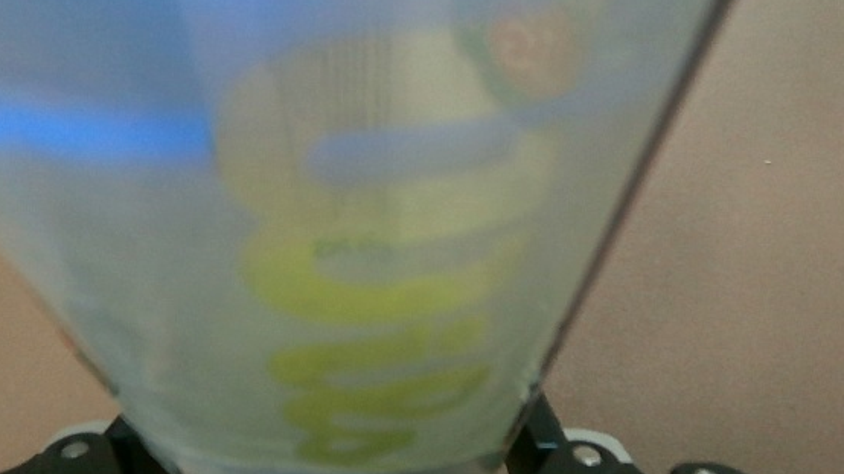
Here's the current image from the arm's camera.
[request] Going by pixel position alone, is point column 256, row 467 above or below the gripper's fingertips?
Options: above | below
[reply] below
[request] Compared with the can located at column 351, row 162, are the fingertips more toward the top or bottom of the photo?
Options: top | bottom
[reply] bottom
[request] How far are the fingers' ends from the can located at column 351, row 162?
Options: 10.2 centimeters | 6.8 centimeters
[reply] 6.8 centimeters
